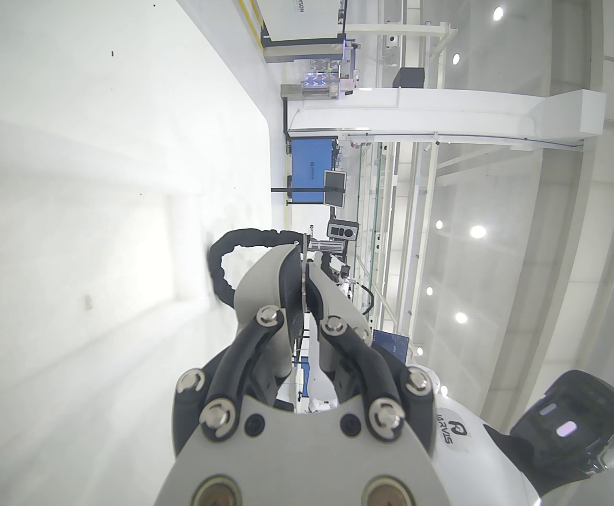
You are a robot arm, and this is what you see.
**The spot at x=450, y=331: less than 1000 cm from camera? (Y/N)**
Y.

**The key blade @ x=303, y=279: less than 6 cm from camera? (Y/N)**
N.

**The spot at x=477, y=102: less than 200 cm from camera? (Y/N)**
N.

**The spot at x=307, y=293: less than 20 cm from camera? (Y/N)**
Y.

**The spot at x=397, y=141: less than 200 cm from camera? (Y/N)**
N.

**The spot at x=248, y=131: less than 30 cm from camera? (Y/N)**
N.

